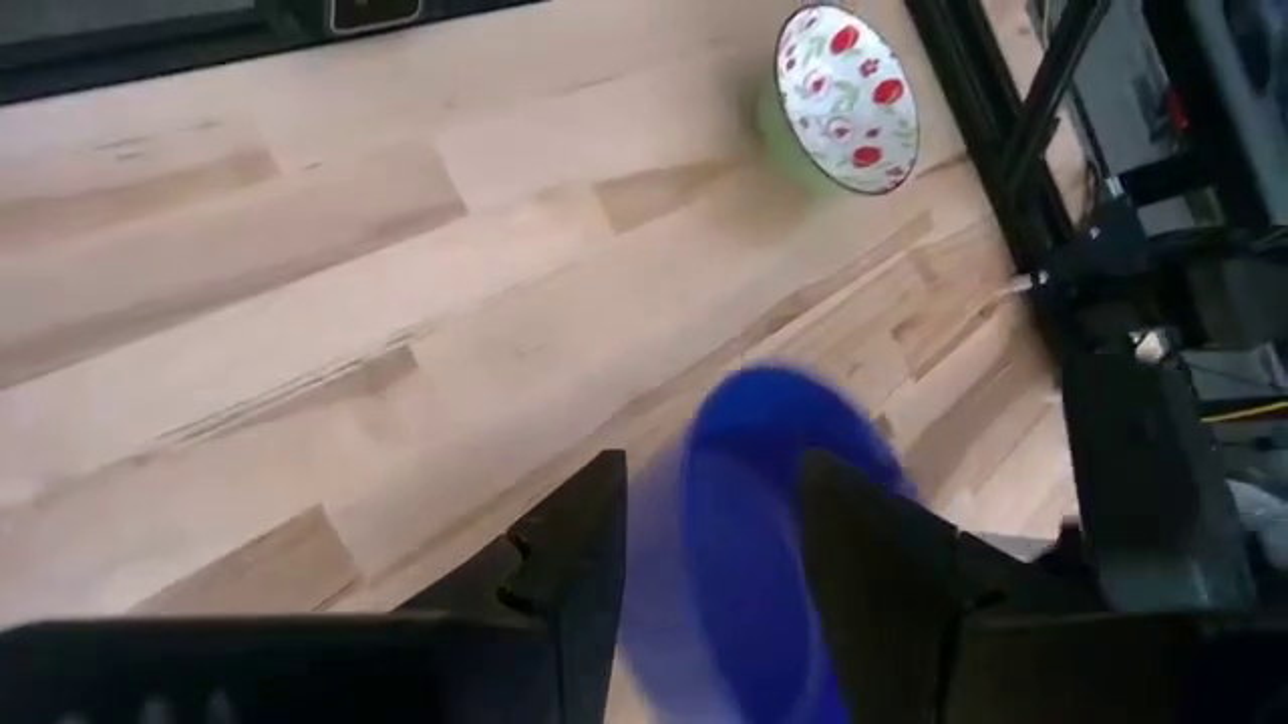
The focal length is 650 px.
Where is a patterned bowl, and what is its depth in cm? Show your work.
Position in the image: (842, 99)
Endpoints: (778, 82), (916, 117)
Size in the image = √((916 − 778)² + (117 − 82)²) = 142 px
Physical size ≈ 9.5 cm
Distance from the camera = focal length × physical size ÷ size in the image = 650 × 9.5 ÷ 142 = 43.5 cm
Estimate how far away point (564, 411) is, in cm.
33.3
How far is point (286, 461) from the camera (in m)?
0.27
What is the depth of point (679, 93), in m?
0.40
